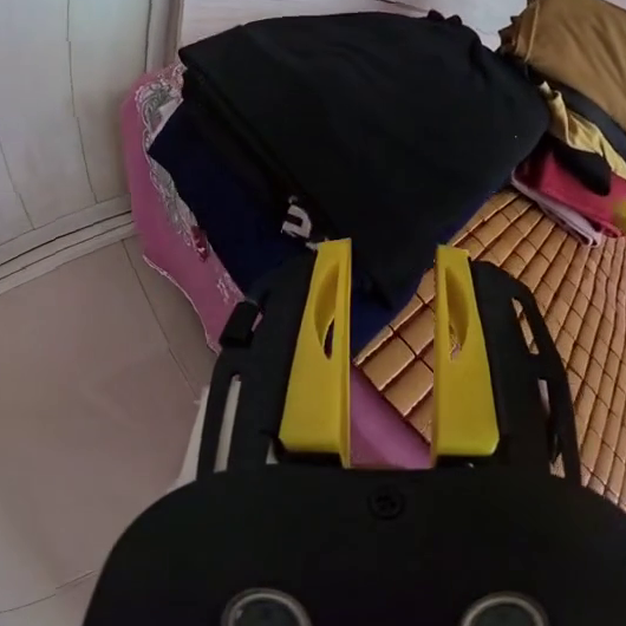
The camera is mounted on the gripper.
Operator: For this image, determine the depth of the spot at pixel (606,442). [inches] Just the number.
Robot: 10.3
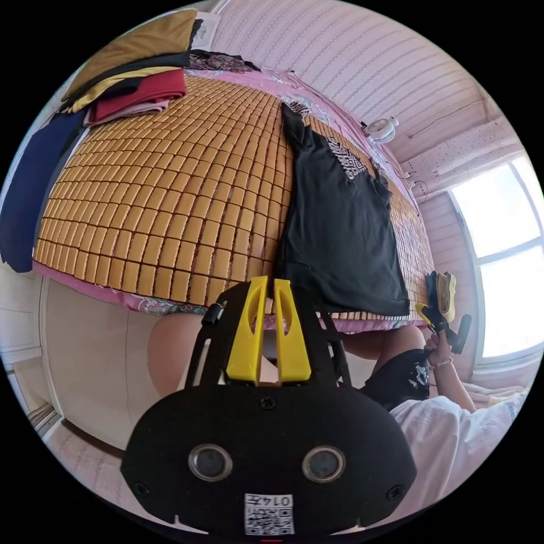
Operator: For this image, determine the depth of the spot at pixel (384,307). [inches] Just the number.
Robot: 17.0
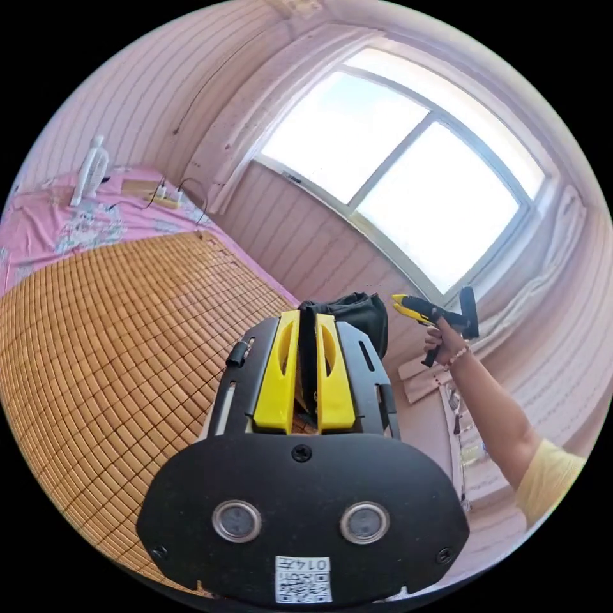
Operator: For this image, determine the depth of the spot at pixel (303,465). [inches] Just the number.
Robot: 1.7
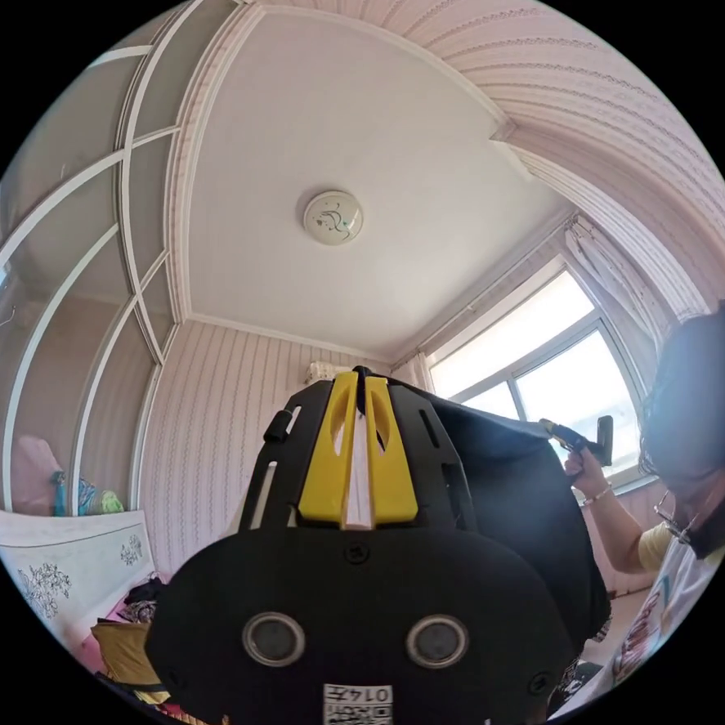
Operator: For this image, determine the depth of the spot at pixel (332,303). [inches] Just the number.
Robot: 100.1
